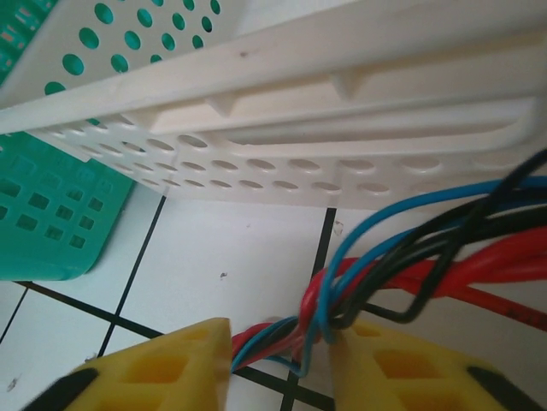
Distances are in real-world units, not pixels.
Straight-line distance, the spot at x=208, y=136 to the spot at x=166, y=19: 12.3 centimetres.
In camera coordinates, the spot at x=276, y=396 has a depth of 10.8 centimetres.
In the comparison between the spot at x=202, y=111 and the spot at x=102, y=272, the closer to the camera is the spot at x=202, y=111.
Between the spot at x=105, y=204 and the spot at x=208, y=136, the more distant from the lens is the spot at x=105, y=204.
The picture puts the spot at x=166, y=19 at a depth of 17.5 centimetres.
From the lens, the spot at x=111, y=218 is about 18.8 centimetres away.
